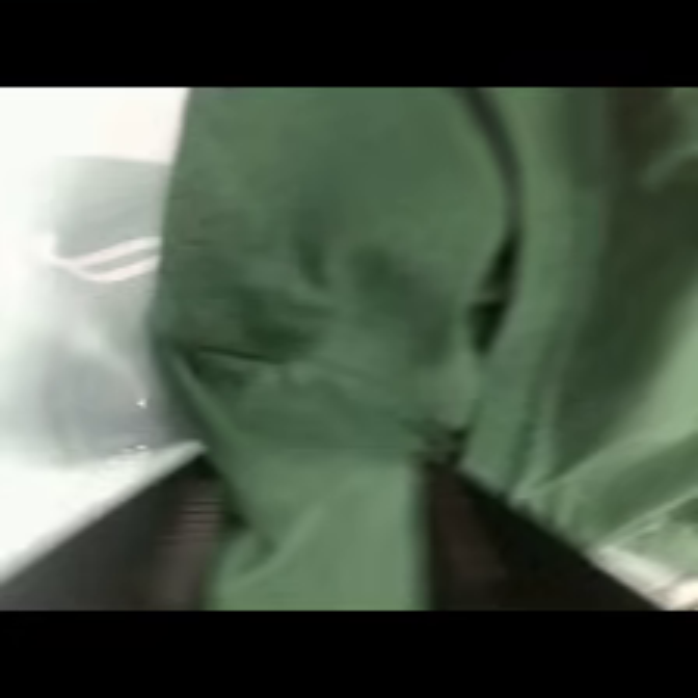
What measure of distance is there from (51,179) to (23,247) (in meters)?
0.013

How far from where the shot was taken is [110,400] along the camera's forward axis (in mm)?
158

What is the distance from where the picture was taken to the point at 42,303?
13.8cm

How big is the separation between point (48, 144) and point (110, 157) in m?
0.011

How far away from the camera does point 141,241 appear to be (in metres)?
0.144

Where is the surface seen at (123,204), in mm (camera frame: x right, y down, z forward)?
(-37, -29, 138)

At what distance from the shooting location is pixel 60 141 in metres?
0.126

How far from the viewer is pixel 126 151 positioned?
5.24 inches

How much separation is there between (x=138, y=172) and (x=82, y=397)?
0.048 meters

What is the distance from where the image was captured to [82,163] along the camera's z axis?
12.9 centimetres

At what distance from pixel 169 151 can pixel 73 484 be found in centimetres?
7.5

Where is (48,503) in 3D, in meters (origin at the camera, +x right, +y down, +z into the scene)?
(-0.060, 0.031, 0.162)

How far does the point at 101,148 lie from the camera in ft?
0.426

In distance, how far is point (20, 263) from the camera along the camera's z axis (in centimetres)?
13.2

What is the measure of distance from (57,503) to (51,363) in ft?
0.117

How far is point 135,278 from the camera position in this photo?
14.7cm

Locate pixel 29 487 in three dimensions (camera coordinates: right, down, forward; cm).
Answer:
(-6.2, 2.7, 15.7)
